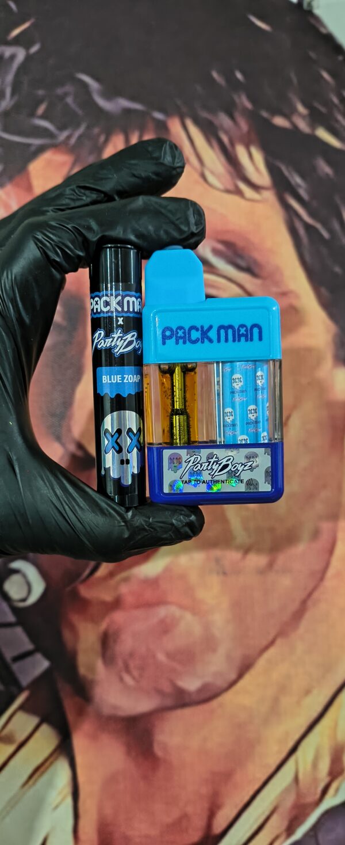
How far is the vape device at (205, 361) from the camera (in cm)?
16.9
